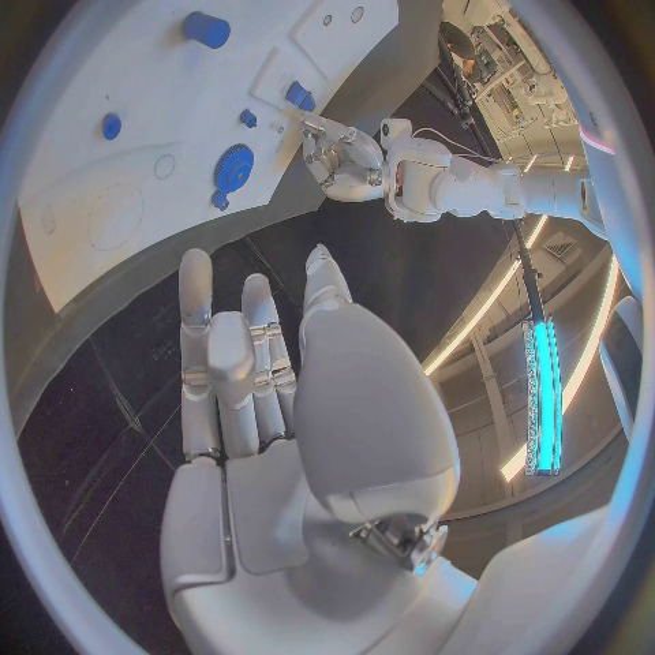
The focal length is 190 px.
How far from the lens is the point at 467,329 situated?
1.855m

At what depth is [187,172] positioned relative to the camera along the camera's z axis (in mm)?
145

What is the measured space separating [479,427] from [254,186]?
3.243 metres

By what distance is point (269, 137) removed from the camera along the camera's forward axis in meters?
0.210

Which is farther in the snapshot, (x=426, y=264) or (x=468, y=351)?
(x=468, y=351)

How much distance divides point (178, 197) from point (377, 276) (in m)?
1.053

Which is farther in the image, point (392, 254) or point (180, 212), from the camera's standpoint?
point (392, 254)

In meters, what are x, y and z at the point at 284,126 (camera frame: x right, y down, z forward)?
(-0.056, -0.243, 0.214)

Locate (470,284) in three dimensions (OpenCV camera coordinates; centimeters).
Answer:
(102.9, -23.1, 102.3)

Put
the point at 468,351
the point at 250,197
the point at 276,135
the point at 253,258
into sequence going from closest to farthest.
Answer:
the point at 276,135, the point at 250,197, the point at 253,258, the point at 468,351

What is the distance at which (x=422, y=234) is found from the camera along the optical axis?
0.969 metres

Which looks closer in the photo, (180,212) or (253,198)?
(180,212)

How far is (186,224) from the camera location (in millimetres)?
200

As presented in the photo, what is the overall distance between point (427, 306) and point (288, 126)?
3.840 ft

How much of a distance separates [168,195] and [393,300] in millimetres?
1158

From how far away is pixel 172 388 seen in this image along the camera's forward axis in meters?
0.542

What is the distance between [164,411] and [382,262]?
47.94 inches

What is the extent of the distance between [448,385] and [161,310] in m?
3.378

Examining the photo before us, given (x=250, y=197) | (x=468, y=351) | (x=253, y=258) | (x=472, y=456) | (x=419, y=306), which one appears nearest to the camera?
(x=250, y=197)

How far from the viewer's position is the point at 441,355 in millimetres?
2065

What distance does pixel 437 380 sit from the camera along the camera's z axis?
104.83 inches

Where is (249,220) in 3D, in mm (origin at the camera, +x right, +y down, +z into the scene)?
(-156, -183, 357)

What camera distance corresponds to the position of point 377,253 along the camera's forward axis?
1.022 metres
